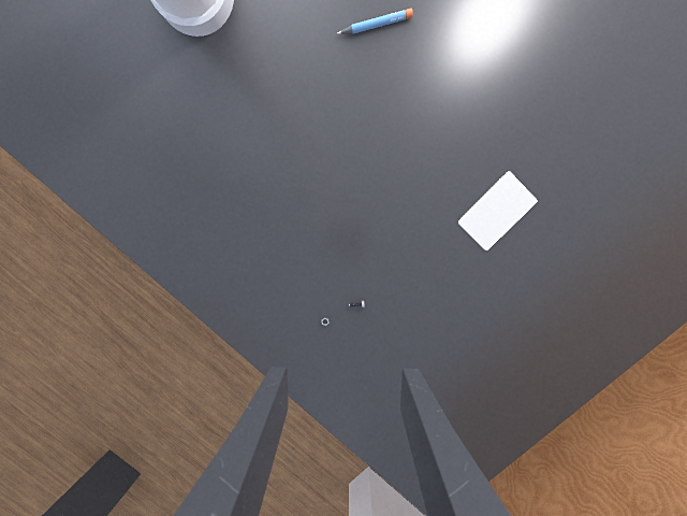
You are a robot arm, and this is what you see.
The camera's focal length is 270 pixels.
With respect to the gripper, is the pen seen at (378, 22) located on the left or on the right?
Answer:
Right
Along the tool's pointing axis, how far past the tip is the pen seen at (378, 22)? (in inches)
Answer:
10.2 inches
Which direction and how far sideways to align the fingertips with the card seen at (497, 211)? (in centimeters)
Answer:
Right: 19.0 centimeters
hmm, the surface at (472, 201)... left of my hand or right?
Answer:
Right
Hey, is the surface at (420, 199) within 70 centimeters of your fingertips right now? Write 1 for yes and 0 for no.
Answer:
1
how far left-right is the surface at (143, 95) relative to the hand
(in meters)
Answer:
Left: 0.243 meters
